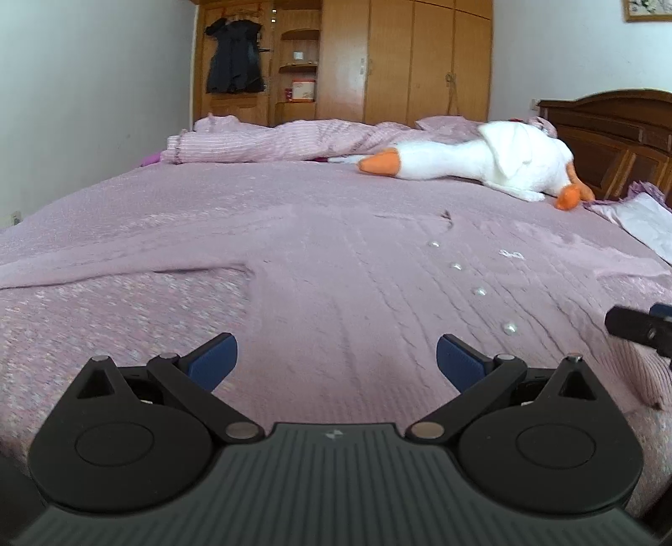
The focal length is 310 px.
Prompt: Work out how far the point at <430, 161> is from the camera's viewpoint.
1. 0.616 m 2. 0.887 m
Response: 2. 0.887 m

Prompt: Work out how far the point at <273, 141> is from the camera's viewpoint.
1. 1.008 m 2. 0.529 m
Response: 1. 1.008 m

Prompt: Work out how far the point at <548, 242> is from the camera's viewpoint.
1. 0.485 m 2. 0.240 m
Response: 1. 0.485 m

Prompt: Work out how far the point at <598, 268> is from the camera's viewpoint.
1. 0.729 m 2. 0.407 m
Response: 2. 0.407 m

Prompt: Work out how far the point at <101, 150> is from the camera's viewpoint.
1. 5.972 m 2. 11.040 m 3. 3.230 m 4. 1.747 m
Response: 4. 1.747 m

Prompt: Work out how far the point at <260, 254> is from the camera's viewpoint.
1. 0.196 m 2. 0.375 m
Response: 2. 0.375 m

